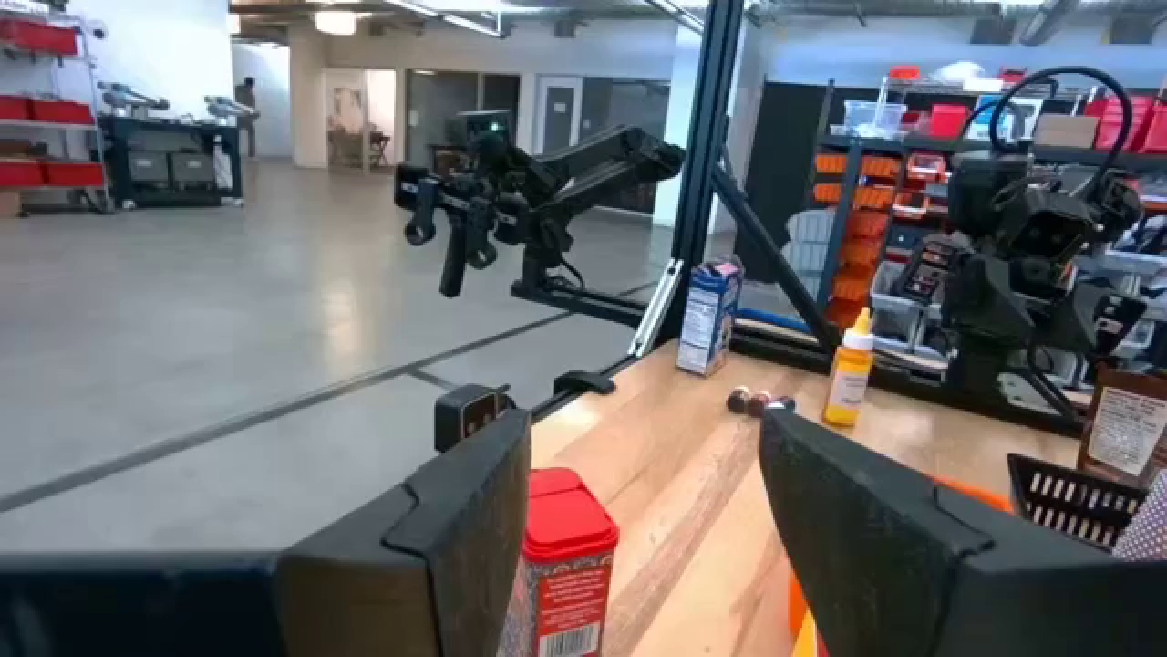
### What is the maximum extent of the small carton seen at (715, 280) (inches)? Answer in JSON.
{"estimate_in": 5.1}

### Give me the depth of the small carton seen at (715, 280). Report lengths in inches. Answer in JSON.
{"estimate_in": 25.6}

